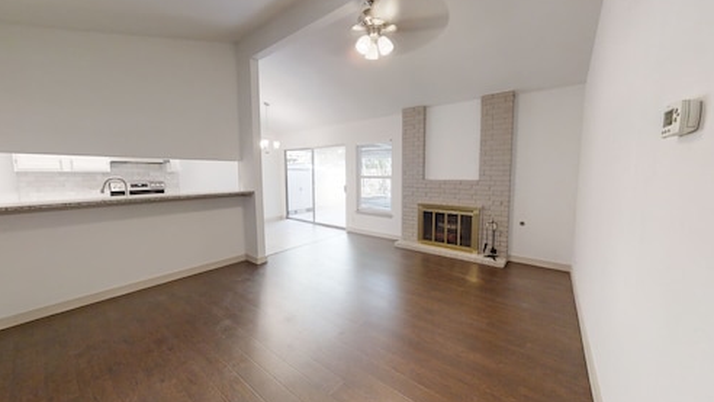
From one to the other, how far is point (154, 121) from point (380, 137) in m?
3.54

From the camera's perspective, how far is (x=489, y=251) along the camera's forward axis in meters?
4.20

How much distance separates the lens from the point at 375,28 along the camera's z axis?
2455 millimetres

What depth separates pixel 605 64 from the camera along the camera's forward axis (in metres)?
1.95

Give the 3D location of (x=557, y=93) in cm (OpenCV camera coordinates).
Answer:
(268, -143, 361)

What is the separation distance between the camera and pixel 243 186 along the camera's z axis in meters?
4.24

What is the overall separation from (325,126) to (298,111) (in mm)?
728

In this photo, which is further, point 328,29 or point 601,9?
point 328,29

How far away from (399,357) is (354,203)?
4.18 m

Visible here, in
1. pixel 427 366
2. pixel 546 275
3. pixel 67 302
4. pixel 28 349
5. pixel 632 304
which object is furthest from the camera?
pixel 546 275

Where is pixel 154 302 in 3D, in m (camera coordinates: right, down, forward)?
(-2.07, 1.04, 3.07)

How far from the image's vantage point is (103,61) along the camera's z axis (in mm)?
3025

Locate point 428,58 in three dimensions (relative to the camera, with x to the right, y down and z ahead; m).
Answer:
(0.94, -1.83, 3.55)

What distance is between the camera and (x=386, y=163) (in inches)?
225

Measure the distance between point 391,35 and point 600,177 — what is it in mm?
2248

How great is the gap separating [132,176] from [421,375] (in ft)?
18.5

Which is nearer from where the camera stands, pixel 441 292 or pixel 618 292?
pixel 618 292

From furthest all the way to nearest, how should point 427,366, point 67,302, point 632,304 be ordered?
point 67,302 > point 427,366 > point 632,304

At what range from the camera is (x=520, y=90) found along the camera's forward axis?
3.85 metres

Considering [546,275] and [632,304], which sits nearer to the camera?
[632,304]

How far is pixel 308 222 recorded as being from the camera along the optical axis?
24.0ft

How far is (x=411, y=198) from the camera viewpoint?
5.04 metres

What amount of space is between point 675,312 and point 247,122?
4.15 metres
